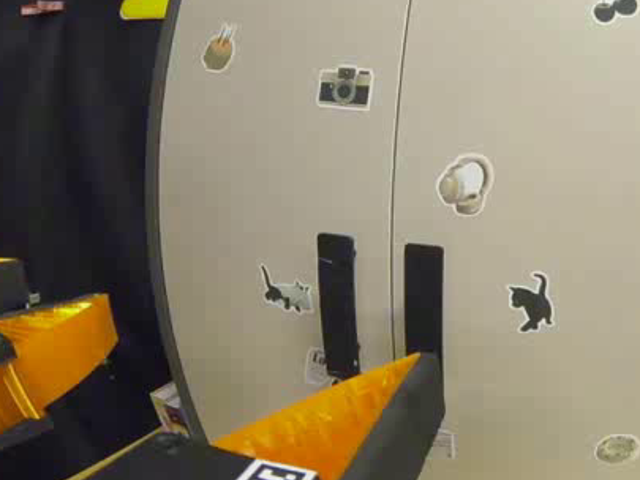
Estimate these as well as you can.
Measured in 3D, the distance from the spot at (350,153) to the spot at (577,297) is 25.2 centimeters.
A string stretched from the spot at (157,266) to the spot at (195,360) would measure 12.6 centimeters.
Of the spot at (422,305) and the spot at (195,360), the camera is closer to the spot at (422,305).
A string stretched from the spot at (422,305) to the spot at (593,411) would measure 20.2 centimeters.
The camera is separated from the spot at (157,266) by 54.6 centimeters.
The distance between the lens and the spot at (577,297) is 39.6 centimeters.
